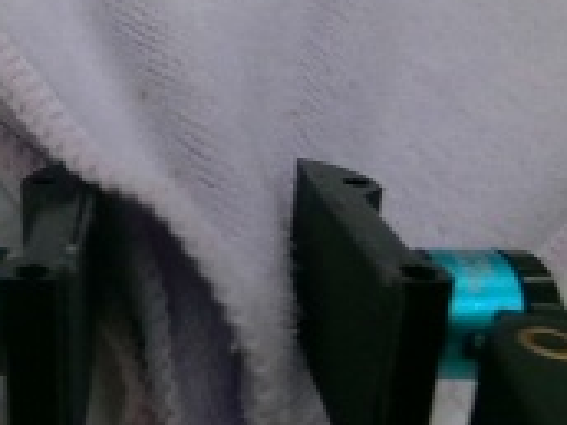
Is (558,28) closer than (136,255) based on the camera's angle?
No

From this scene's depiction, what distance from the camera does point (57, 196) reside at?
0.275 feet

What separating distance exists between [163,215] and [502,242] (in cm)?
6.1

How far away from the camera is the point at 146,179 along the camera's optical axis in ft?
0.303

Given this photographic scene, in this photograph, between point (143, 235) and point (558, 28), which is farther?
point (558, 28)

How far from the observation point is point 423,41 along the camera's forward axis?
0.161 meters

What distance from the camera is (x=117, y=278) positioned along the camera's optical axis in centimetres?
9.0

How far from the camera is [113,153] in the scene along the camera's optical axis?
0.092m

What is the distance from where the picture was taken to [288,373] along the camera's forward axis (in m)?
0.093

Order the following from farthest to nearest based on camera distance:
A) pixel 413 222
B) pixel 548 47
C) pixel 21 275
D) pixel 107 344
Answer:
pixel 548 47 → pixel 413 222 → pixel 107 344 → pixel 21 275

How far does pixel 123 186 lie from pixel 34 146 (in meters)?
0.015

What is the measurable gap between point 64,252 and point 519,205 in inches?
3.46

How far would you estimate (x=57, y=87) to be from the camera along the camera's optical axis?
0.312 feet

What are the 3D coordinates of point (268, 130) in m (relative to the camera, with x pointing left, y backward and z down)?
(0.003, -0.121, -0.014)

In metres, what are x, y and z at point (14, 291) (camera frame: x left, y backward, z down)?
(0.025, -0.064, 0.008)

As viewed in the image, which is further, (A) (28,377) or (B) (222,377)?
(B) (222,377)

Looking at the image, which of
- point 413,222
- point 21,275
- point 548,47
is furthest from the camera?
point 548,47

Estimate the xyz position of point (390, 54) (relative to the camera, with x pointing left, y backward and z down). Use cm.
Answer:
(-2.1, -15.3, -3.2)

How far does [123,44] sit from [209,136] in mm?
25

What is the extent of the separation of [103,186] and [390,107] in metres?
0.068

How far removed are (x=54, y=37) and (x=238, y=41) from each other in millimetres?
37

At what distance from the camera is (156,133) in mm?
106

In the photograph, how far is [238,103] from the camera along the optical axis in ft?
0.395
